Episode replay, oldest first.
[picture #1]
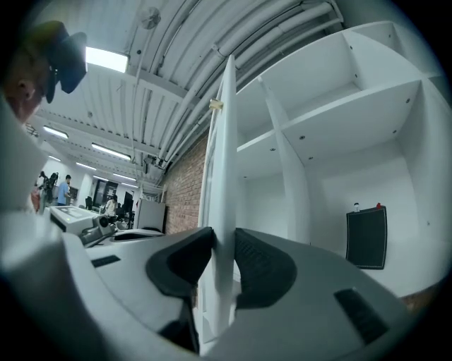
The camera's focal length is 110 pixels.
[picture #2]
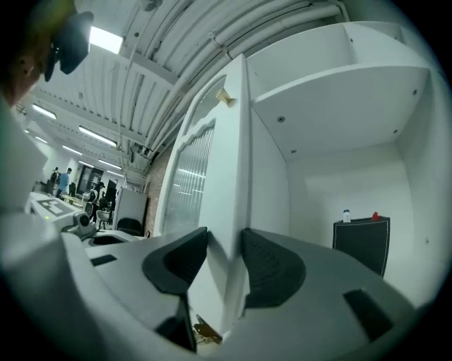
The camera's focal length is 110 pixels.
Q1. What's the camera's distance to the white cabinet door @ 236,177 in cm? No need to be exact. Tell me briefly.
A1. 11 centimetres.

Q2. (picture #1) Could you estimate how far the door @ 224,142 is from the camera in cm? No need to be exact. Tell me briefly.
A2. 11 centimetres or so.

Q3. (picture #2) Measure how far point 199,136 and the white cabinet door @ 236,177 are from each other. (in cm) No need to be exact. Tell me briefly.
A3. approx 15 centimetres

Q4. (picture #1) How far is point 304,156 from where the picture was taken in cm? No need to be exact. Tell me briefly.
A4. Approximately 29 centimetres.

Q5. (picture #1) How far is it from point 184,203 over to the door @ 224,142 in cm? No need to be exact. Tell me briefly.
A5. About 142 centimetres.

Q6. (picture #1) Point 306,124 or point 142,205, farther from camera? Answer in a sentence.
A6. Point 142,205 sits farther back.

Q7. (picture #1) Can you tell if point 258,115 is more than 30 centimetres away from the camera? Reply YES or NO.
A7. YES.

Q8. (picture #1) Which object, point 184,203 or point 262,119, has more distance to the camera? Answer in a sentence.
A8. I think point 184,203.

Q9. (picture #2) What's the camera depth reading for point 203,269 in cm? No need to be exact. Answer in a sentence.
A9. It's about 10 centimetres away.

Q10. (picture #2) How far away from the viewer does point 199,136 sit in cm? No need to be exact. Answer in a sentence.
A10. Its depth is about 21 centimetres.

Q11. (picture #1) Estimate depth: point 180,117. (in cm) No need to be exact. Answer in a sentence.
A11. It's about 119 centimetres away.

